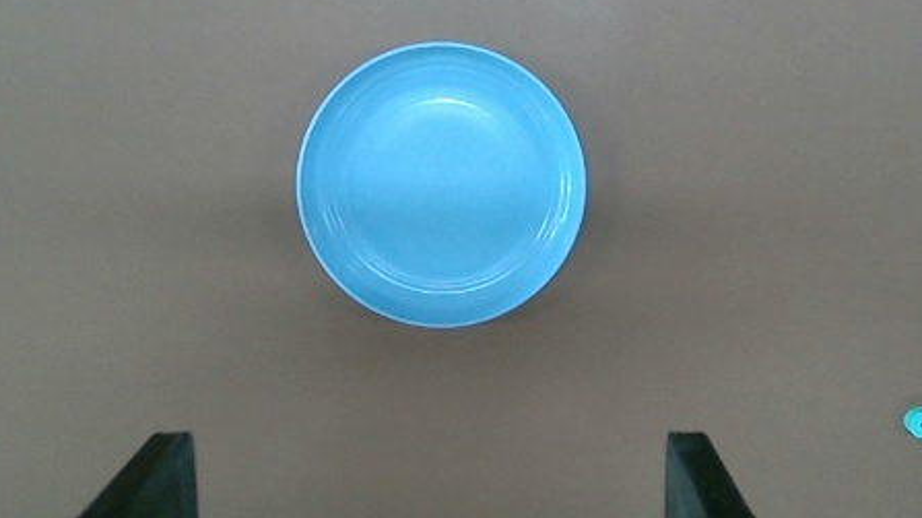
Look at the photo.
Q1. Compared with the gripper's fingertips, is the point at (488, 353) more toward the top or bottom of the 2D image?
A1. top

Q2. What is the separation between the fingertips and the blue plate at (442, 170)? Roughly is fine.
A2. 16 inches

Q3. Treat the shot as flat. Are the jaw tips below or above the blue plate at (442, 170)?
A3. below

